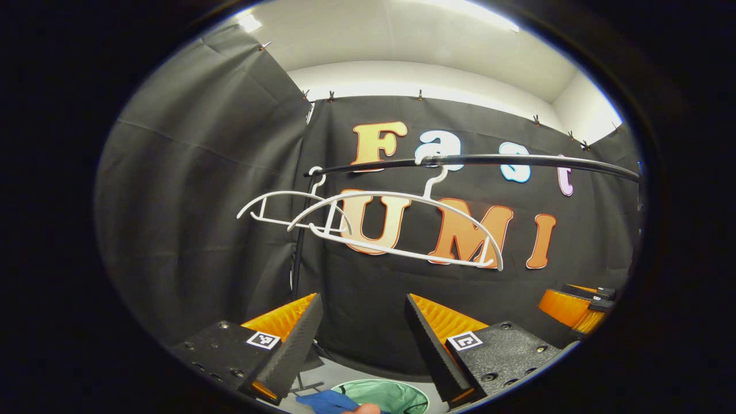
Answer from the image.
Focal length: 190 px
Please give distance of the surface at (358, 127) from the black rail at (517, 158). In cm, please.

83

Please give distance of the surface at (331, 251) from the surface at (358, 240). In cm, please.

16

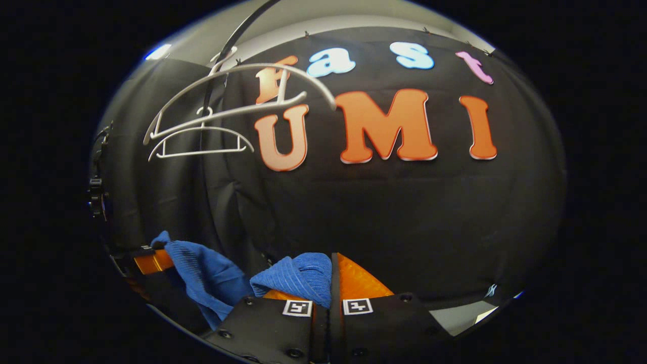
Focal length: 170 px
Please give distance of the surface at (432, 142) from the surface at (393, 269). In cm, please.

61

Please give distance of the surface at (377, 299) from the surface at (292, 201). In cm, please.

70

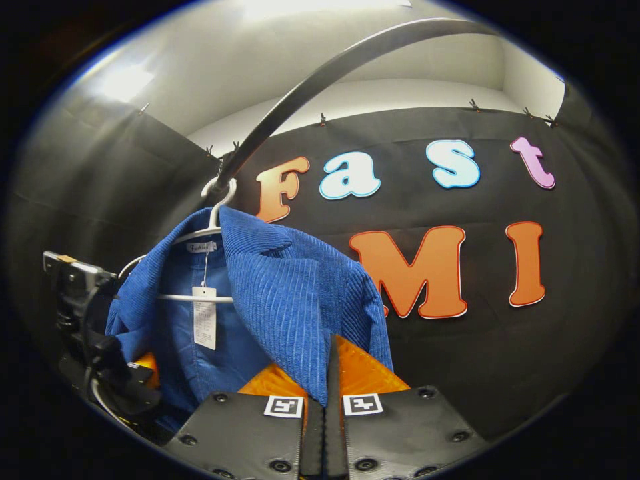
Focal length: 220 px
Please give distance of the jacket at (285, 300) from the surface at (223, 285). In cm, please.

18

Please give distance of the surface at (474, 314) from the surface at (283, 136). In cm, please.

124

